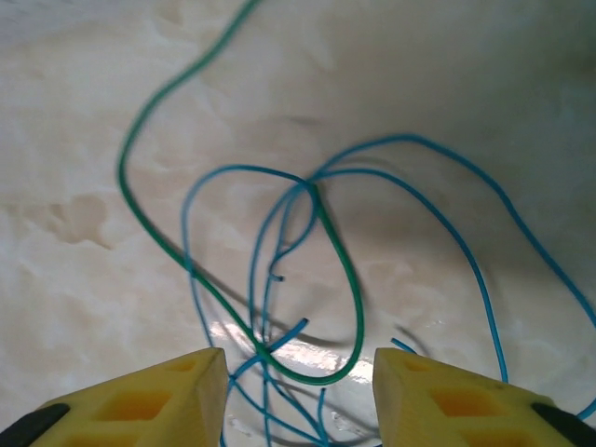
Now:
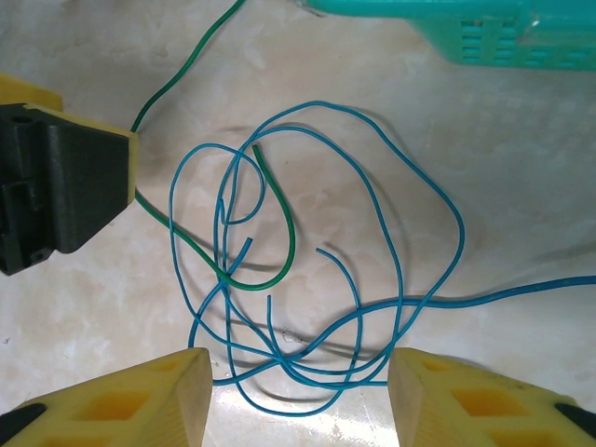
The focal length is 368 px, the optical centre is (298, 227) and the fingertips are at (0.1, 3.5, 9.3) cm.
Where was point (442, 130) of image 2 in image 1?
[590, 216]
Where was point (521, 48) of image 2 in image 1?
out of view
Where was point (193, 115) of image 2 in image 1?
[222, 122]
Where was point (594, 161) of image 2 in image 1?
out of view
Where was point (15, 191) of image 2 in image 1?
out of view
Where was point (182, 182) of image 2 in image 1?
[205, 211]
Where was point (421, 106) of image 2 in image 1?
[571, 171]
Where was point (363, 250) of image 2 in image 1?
[453, 346]
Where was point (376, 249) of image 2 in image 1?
[472, 348]
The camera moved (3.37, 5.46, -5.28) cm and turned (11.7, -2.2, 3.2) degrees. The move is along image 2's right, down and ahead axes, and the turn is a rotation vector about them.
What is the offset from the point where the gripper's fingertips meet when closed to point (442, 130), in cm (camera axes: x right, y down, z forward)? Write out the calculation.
In image 1: (590, 216)
Lens distortion: small
With the camera's turn undone = (590, 216) rotated by (-11.7, 2.2, -3.2) degrees = (618, 275)
Shift in x = 618 - 442 = 176 px
Pixels from centre = 618 - 298 = 320 px
Depth = (focal length * move right - pixels from centre * move ahead) / shift = (368 * 3.37 - 320 * (-5.28)) / 176 = (1240.16 - (-1689.6)) / 176 = 2929.76 / 176 = 16.6 cm
Right of the camera = (x - centre x) * depth / focal length = (442 - 298) * 16.6 / 368 = 6.5 cm
Down from the camera = (y - centre y) * depth / focal length = (130 - 227) * 16.6 / 368 = -4.4 cm
Offset = (right, down, depth) - fingertips = (6.5, -4.4, 16.6) - (0.1, 3.5, 9.3) = (6.4, -7.9, 7.3) cm
If I closed now, would that point be between the fingertips? no
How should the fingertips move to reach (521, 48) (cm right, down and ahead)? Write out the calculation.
In image 1: out of view, so can't triangulate
Estimated depth: about 12.2 cm
Right of the camera = (x - centre x) * depth / focal length = (521 - 298) * 12.2 / 368 = 7.4 cm
Down from the camera = (y - centre y) * depth / focal length = (48 - 227) * 12.2 / 368 = -5.9 cm
Offset = (right, down, depth) - fingertips = (7.4, -5.9, 12.2) - (0.1, 3.5, 9.3) = (7.3, -9.4, 2.9) cm
If I closed now, would that point be between the fingertips? no
